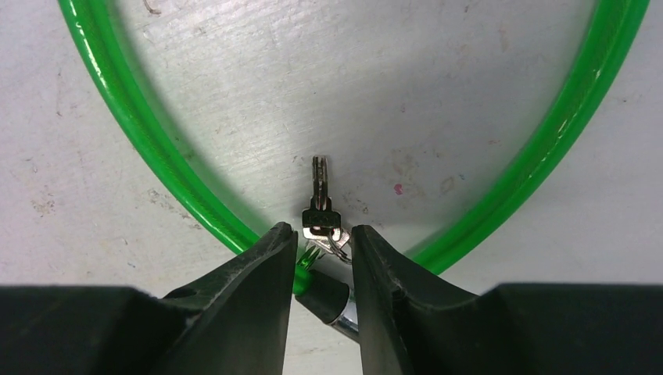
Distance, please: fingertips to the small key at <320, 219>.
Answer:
About 0.004 m
